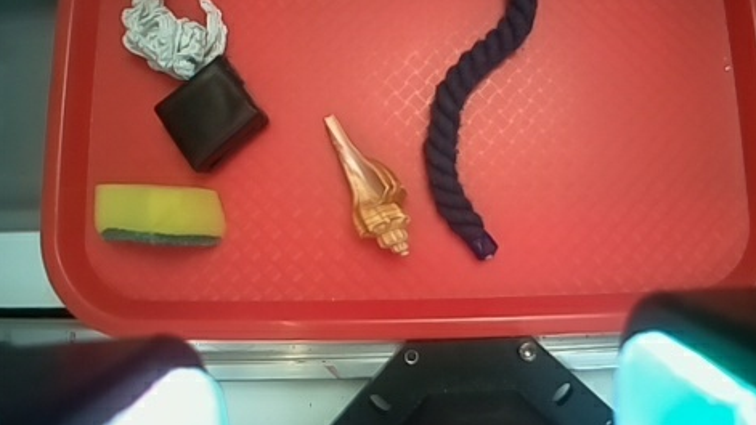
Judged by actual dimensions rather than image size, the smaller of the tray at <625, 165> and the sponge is the sponge.
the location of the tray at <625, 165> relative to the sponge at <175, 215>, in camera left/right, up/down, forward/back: 23.4 centimeters right, 2.4 centimeters up and 3.6 centimeters forward
